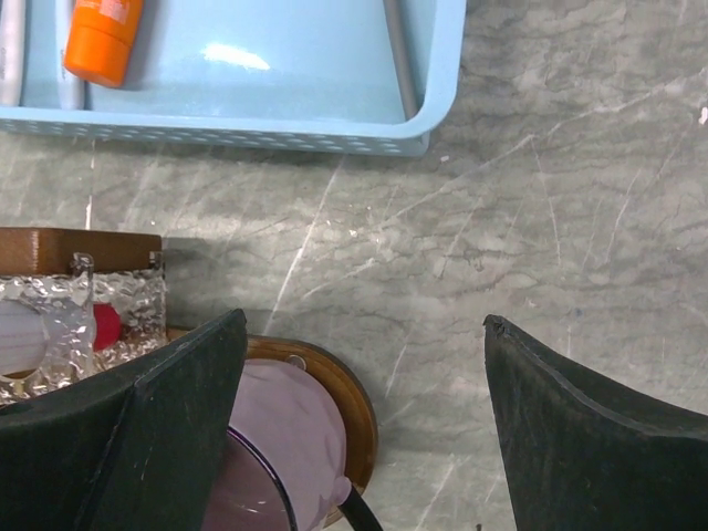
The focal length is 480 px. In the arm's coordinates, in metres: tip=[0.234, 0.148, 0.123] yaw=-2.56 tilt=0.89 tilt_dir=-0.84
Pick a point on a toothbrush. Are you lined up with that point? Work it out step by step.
Toothbrush: pixel (11, 33)
Going straight down, the gripper lands at: (409, 298)
Error right in the picture ≈ -0.236 m
Error up in the picture ≈ 0.155 m
Picture right, in the arm's axes = (cos(yaw), sin(yaw)) = (cos(-2.56), sin(-2.56)) = (-0.836, -0.549)
Picture up, in the arm's axes = (-sin(yaw), cos(yaw)) = (0.549, -0.836)
Move = error right * picture right + error up * picture up = -0.236 * (-0.836, -0.549) + 0.155 * (0.549, -0.836) = (0.282, 0.000) m
Target = tip + move = (0.234, 0.148) + (0.282, 0.000) = (0.516, 0.148) m
Distance to move = sqrt(0.282^2 + 0.000^2) = 0.282 m
Lined up (within 0.02 m)? 0.282 >= 0.02, so no
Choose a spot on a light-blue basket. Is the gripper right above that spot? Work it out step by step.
Light-blue basket: pixel (259, 72)
Going straight down, the gripper lands at: (409, 298)
Error right in the picture ≈ -0.083 m
Error up in the picture ≈ 0.125 m
Picture right, in the arm's axes = (cos(yaw), sin(yaw)) = (cos(-2.56), sin(-2.56)) = (-0.836, -0.549)
Picture up, in the arm's axes = (-sin(yaw), cos(yaw)) = (0.549, -0.836)
Move = error right * picture right + error up * picture up = -0.083 * (-0.836, -0.549) + 0.125 * (0.549, -0.836) = (0.138, -0.059) m
Target = tip + move = (0.234, 0.148) + (0.138, -0.059) = (0.372, 0.089) m
Distance to move = sqrt(0.138^2 + (-0.059)^2) = 0.150 m
Lined up (within 0.02 m)? 0.150 >= 0.02, so no
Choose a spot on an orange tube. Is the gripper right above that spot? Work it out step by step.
Orange tube: pixel (96, 27)
Going straight down, the gripper lands at: (409, 298)
Error right in the picture ≈ -0.162 m
Error up in the picture ≈ 0.143 m
Picture right, in the arm's axes = (cos(yaw), sin(yaw)) = (cos(-2.56), sin(-2.56)) = (-0.836, -0.549)
Picture up, in the arm's axes = (-sin(yaw), cos(yaw)) = (0.549, -0.836)
Move = error right * picture right + error up * picture up = -0.162 * (-0.836, -0.549) + 0.143 * (0.549, -0.836) = (0.214, -0.031) m
Target = tip + move = (0.234, 0.148) + (0.214, -0.031) = (0.448, 0.117) m
Distance to move = sqrt(0.214^2 + (-0.031)^2) = 0.216 m
Lined up (within 0.02 m)? 0.216 >= 0.02, so no
